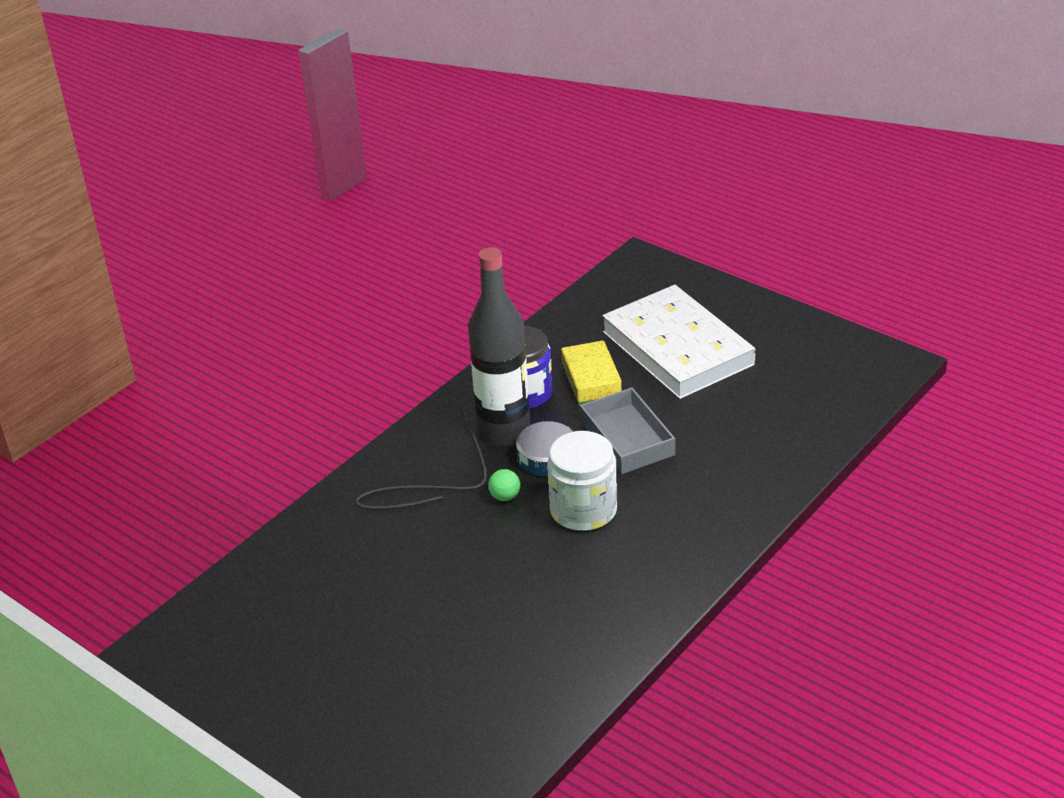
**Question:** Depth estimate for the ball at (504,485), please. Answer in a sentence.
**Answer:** The distance between the camera and the ball at (504,485) comes out to 2.22 m.

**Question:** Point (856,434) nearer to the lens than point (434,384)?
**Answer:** yes

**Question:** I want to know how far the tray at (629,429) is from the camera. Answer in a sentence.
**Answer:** The distance between the camera and the tray at (629,429) comes out to 2.34 m.

